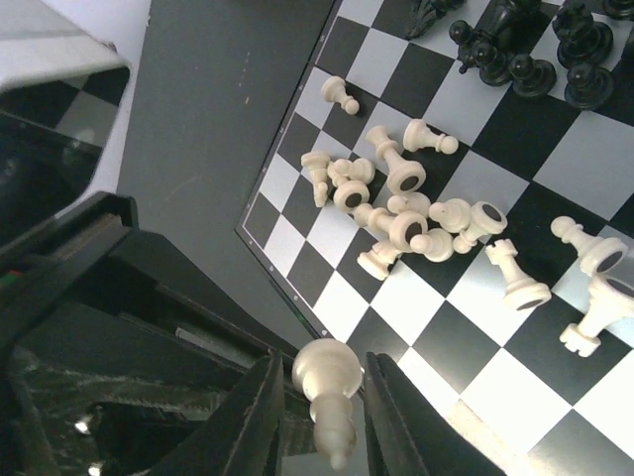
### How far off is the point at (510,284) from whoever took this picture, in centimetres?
~15.2 cm

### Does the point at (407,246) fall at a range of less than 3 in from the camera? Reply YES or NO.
NO

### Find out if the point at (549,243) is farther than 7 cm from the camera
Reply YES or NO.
YES

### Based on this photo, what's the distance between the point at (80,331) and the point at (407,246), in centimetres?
~13.3 cm

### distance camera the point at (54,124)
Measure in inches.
~3.1 in

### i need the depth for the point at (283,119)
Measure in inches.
~10.8 in

